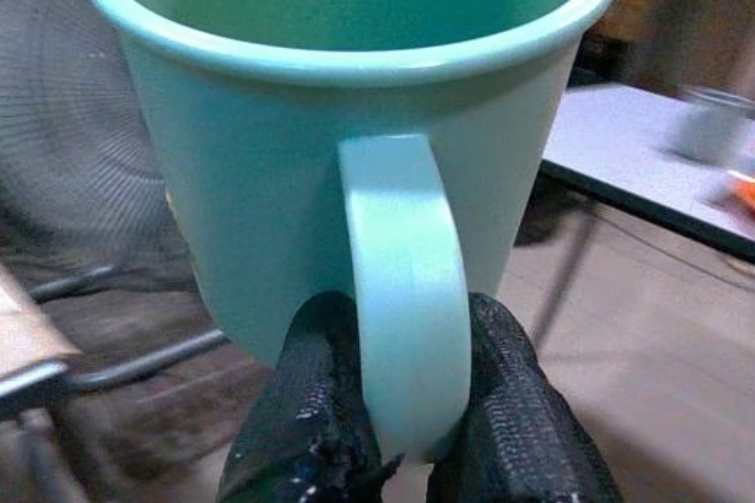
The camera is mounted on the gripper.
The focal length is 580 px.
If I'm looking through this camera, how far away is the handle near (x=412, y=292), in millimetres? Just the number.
63
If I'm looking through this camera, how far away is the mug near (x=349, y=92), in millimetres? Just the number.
72
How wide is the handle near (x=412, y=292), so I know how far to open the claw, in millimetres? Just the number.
12
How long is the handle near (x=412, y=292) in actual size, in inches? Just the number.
1.6
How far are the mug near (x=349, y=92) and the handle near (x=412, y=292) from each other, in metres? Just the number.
0.027
